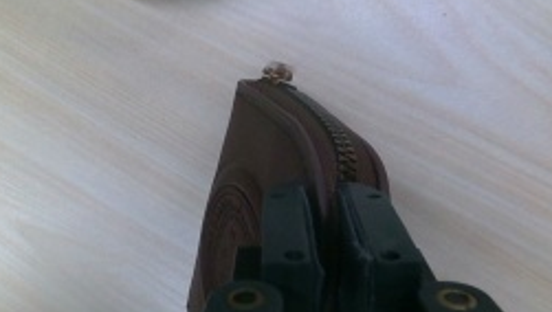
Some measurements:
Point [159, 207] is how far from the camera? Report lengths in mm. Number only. 228
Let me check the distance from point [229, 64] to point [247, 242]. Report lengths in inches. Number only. 3.5
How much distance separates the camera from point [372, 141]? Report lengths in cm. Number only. 21.0
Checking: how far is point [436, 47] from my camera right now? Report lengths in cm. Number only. 20.1
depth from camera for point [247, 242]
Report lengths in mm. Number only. 157
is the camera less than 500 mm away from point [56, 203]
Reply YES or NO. YES
